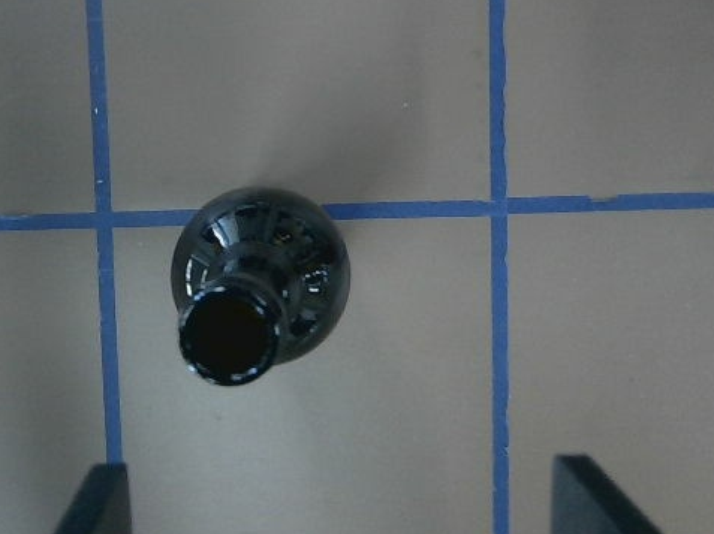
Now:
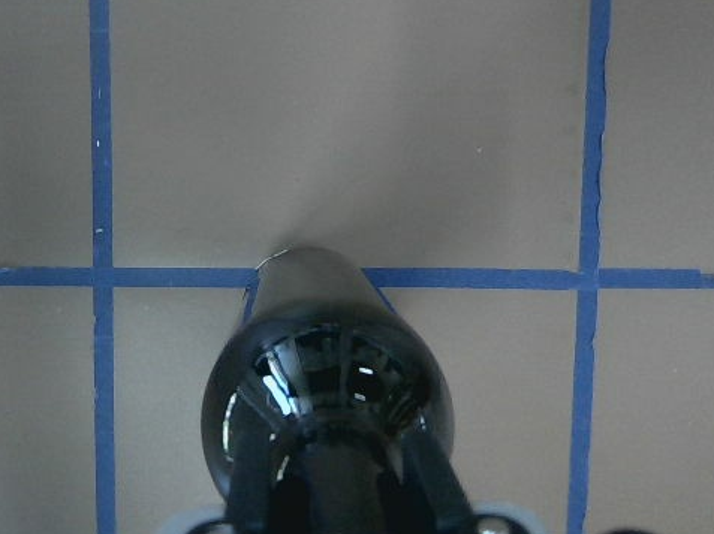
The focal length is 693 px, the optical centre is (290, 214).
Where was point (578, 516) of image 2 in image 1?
[501, 405]
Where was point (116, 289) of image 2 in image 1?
[114, 229]
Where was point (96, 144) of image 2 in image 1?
[95, 111]
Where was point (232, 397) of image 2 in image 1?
[197, 258]
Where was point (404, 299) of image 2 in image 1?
[351, 230]
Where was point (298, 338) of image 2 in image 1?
[237, 212]
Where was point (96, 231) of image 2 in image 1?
[97, 182]
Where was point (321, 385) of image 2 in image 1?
[257, 241]
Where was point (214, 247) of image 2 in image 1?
[194, 192]
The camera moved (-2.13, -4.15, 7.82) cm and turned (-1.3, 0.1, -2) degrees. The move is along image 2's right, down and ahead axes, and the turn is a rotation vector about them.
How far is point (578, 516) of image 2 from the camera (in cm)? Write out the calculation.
In image 1: (501, 405)
Lens distortion: small
Corrected for the turn = (501, 405) rotated by (1.3, -0.1, 2) degrees = (492, 395)
Shift in y = 395 - 516 = -121 px
Pixels from centre = 395 - 214 = 181 px
Depth = (focal length * move down - pixels from centre * move ahead) / shift = (693 * (-4.15) - 181 * 7.82) / (-121) = (-2875.95 - 1415.42) / (-121) = -4291.37 / (-121) = 35.5 cm
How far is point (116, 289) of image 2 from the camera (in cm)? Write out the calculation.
In image 1: (114, 229)
Lens distortion: small
Corrected for the turn = (114, 229) rotated by (1.3, -0.1, 2) degrees = (113, 207)
Shift in y = 207 - 289 = -82 px
Pixels from centre = 207 - 214 = -7 px
Depth = (focal length * move down - pixels from centre * move ahead) / shift = (693 * (-4.15) - (-7) * 7.82) / (-82) = (-2875.95 - (-54.74)) / (-82) = -2821.21 / (-82) = 34.4 cm
